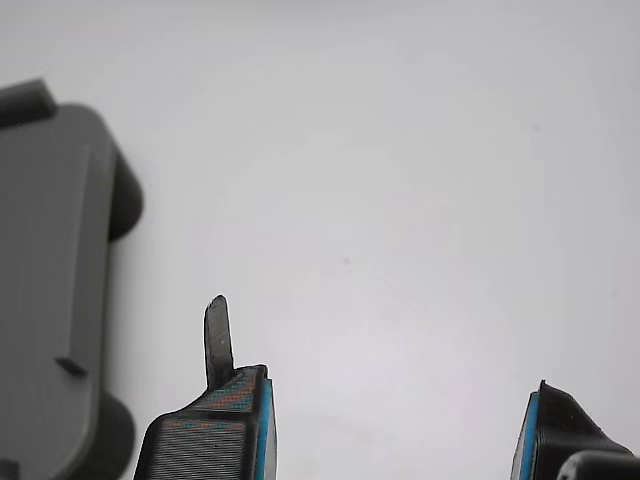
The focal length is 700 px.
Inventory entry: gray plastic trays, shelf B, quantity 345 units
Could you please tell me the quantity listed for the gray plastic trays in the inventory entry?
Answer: The listed quantity is 345 units.
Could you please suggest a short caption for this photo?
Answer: Open gripper above a white surface
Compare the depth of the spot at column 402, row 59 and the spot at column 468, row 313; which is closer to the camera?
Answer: The spot at column 468, row 313.
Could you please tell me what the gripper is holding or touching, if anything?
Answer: The gripper doesn't appear to be holding anything.
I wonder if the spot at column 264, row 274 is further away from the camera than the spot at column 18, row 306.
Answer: Yes.
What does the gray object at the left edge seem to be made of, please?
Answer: Gray plastic, it seems
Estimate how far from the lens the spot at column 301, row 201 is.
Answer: About 32.1 cm.
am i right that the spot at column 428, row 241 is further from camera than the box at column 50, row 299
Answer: Yes.
